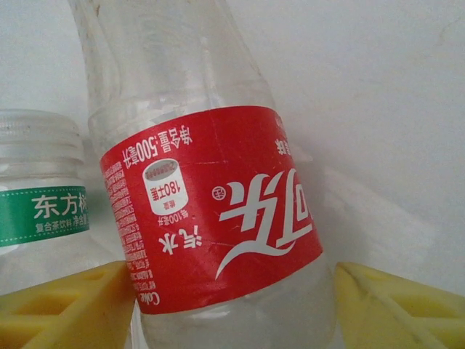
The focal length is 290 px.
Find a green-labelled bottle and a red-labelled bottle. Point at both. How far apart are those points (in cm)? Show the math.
Green-labelled bottle: pixel (40, 211), depth ≈ 10.1 cm
Red-labelled bottle: pixel (211, 211), depth ≈ 6.9 cm
Gap across the image ≈ 6.3 cm
Depth gap = 10.1 − 6.9 = 3.2 cm
Distance = √(gap across the image² + depth gap²) = √(6.3² + 3.2²) = 7.1 cm
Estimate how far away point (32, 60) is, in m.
0.153
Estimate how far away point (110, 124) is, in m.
0.079
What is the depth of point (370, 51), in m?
0.119
